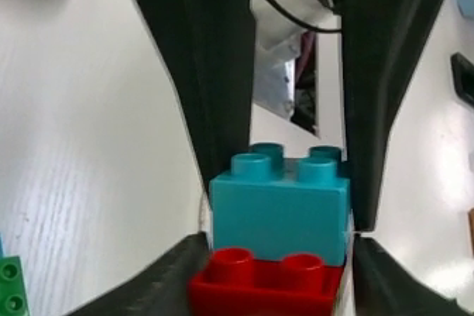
A gripper closing on the teal-blue brick located at (278, 208) needs an opening of about 3.3 cm.
From the lens, the teal-blue brick located at (278, 208) is about 12.9 cm away.
